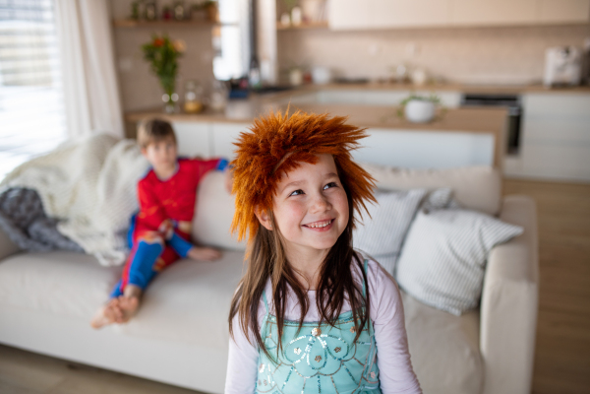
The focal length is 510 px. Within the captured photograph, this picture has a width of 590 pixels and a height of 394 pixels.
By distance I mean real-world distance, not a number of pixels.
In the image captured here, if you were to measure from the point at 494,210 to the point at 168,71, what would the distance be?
8.47 feet

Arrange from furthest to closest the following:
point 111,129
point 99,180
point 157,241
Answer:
point 111,129 → point 99,180 → point 157,241

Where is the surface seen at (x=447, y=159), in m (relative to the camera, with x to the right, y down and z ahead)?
(0.87, -0.22, 2.93)

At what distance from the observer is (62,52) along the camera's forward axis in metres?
3.44

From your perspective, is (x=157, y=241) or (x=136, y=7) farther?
(x=136, y=7)

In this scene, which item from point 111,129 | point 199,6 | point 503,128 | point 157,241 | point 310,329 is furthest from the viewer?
point 199,6

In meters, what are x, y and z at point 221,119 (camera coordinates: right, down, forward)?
(-0.49, -0.51, 3.42)

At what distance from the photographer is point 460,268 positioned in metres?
1.75

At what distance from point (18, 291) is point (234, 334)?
144cm

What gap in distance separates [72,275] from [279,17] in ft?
15.7

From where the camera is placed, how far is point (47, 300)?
6.81ft

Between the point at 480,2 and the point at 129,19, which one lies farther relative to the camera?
the point at 480,2

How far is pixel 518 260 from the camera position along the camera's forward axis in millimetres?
1649

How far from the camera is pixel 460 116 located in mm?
3248

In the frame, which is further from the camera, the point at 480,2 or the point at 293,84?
the point at 293,84

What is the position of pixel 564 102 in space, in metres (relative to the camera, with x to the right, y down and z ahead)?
(2.51, -0.87, 4.77)

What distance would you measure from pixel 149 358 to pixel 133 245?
51cm

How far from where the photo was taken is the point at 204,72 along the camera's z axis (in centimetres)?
504

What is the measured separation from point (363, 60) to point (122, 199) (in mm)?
4337

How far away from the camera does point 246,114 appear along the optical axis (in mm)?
3572

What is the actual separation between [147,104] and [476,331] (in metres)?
3.38

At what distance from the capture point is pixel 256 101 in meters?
4.43

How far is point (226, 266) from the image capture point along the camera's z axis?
2127mm
